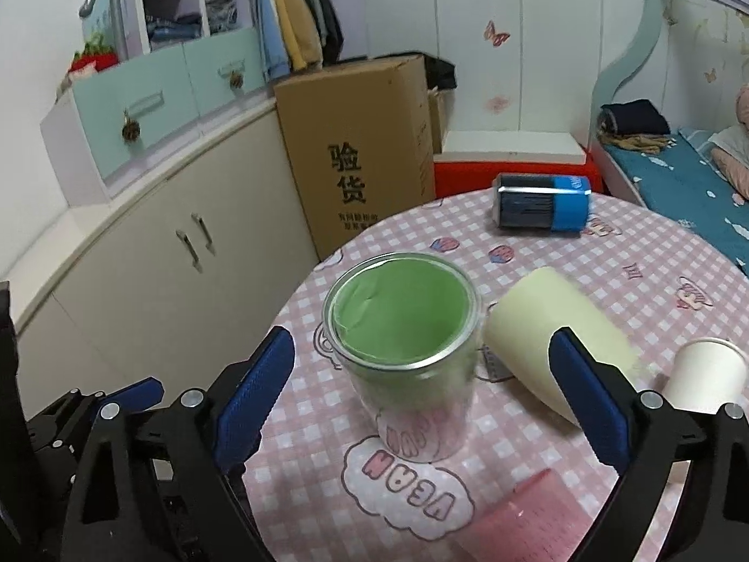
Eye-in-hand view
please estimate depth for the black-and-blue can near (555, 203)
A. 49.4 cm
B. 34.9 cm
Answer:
B
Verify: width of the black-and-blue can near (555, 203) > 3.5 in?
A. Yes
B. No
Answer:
B
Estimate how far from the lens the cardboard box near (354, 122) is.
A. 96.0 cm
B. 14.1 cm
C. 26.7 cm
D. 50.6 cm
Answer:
A
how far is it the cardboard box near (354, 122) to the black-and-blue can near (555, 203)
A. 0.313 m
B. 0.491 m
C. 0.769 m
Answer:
C
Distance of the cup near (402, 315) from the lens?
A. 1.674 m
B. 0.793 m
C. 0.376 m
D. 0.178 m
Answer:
D
